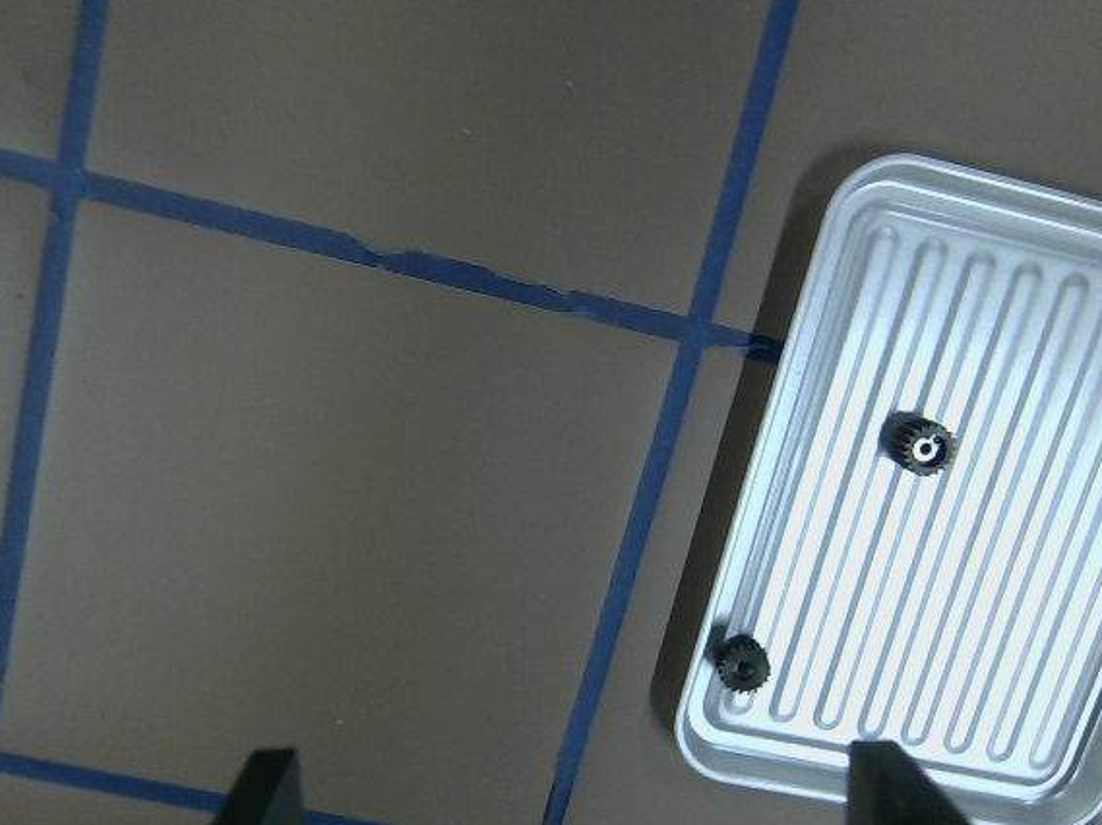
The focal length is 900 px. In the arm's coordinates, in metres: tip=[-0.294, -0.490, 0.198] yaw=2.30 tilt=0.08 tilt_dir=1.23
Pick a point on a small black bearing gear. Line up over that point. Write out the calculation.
Small black bearing gear: at (740, 661)
Spot straight below the gripper: (514, 505)
Error right in the image ≈ 0.090 m
Error up in the image ≈ -0.066 m
Image right, in the arm's axes = (cos(yaw), sin(yaw)) = (cos(2.30), sin(2.30)) = (-0.666, 0.746)
Image up, in the arm's axes = (-sin(yaw), cos(yaw)) = (-0.746, -0.666)
Move = error right × image right + error up × image up = 0.090 × (-0.666, 0.746) + (-0.066) × (-0.746, -0.666) = (-0.011, 0.111) m
Goal = tip + move = (-0.294, -0.490) + (-0.011, 0.111) = (-0.305, -0.379) m
Length of the move = √((-0.011)² + 0.111²) = 0.112 m
Lined up to begin with (within 0.02 m)? 0.112 ≥ 0.02, so no
